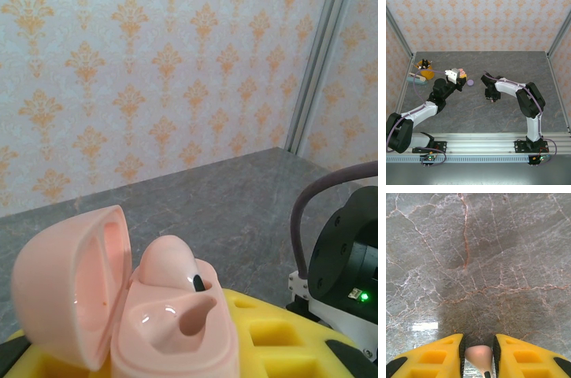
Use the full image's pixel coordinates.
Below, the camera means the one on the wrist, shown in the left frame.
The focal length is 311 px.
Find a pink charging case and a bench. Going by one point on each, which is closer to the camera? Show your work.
Pink charging case: pixel (161, 331), depth: about 6.1 cm
Bench: pixel (241, 197), depth: about 58.7 cm
Compare the depths: 6.1 < 58.7
Answer: pink charging case
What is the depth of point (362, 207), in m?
0.159
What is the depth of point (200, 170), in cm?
66.9
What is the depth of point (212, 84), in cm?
60.6
